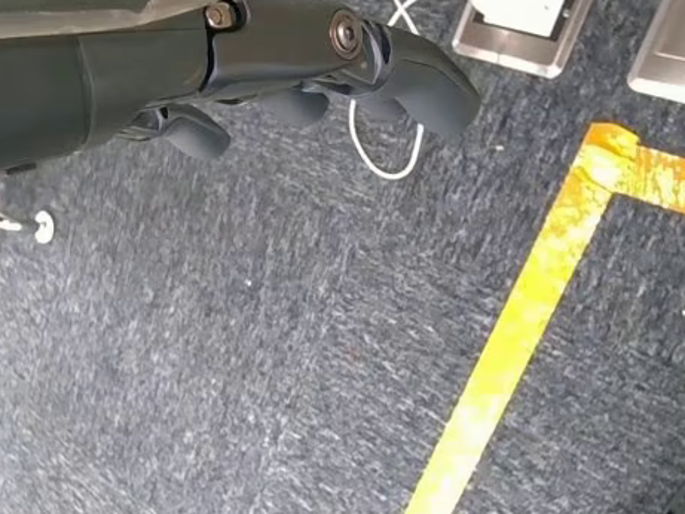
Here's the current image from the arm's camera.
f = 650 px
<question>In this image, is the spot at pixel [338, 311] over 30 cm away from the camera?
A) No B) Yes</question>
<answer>B)</answer>
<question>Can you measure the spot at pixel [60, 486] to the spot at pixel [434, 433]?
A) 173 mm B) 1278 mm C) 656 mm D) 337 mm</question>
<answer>C)</answer>
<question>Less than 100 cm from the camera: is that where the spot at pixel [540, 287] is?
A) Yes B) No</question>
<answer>A)</answer>
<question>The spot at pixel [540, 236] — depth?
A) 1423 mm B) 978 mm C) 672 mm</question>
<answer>C)</answer>
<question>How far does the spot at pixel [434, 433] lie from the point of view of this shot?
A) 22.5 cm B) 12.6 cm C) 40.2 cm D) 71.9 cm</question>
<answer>D)</answer>
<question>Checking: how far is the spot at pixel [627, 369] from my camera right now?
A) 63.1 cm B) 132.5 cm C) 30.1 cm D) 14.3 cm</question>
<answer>A)</answer>
